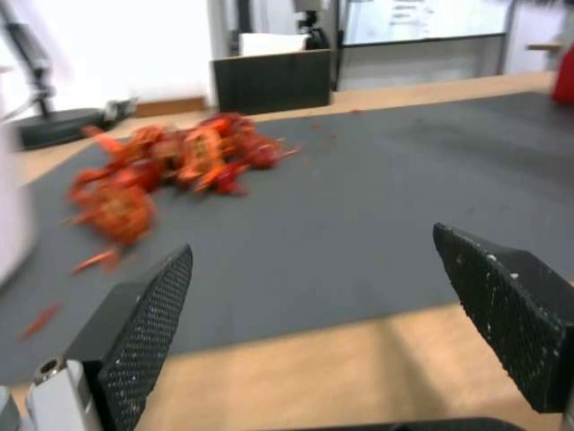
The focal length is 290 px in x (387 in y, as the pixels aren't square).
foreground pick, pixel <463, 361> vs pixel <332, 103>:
Pixel <463, 361>.
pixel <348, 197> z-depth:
0.241 m.
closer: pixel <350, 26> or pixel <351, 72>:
Pixel <350, 26>.
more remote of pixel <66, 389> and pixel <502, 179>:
Pixel <502, 179>.
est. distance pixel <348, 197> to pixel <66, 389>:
0.208 m.
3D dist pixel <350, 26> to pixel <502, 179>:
2.432 m.
